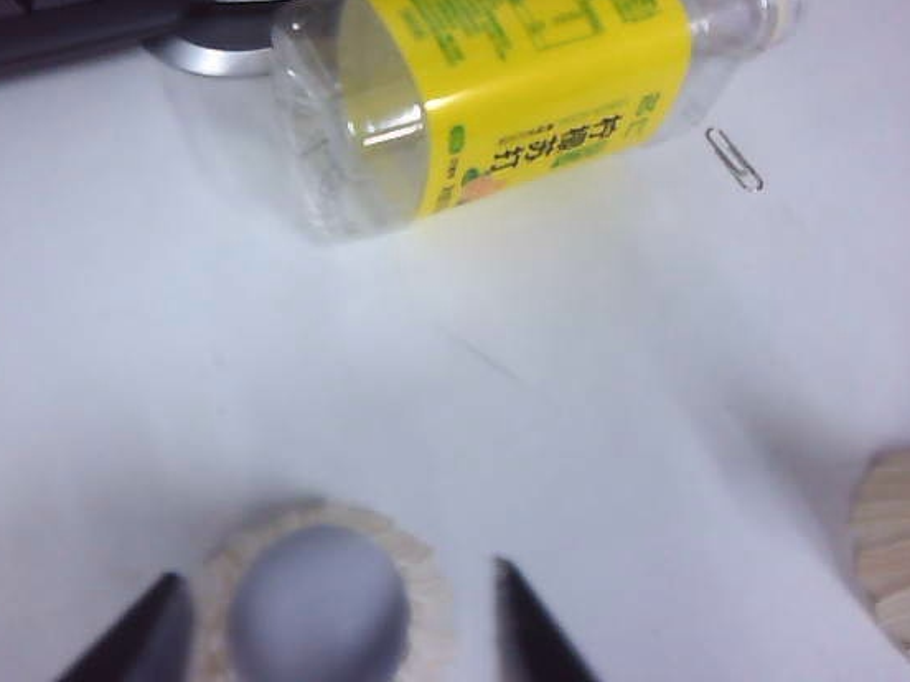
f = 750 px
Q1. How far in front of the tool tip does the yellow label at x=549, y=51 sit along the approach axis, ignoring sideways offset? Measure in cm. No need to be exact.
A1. 14

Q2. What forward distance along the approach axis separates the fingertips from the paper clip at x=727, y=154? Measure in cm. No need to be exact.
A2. 19

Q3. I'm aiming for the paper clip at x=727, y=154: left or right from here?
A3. right

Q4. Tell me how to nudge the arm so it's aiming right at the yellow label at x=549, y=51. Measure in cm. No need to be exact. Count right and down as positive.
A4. (4, -4)

